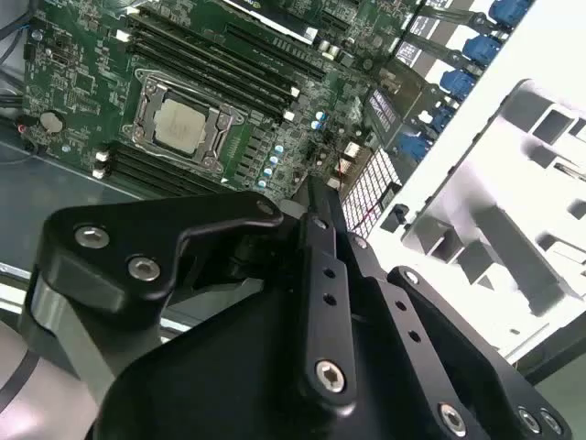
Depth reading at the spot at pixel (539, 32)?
Around 15.7 centimeters.
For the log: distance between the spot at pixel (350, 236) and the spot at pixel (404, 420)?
Around 7.0 centimeters.
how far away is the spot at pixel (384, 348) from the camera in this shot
Around 8.5 centimeters.
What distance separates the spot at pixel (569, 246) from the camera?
Around 40.4 centimeters.
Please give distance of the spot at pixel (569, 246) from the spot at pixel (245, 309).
Around 45.6 centimeters.
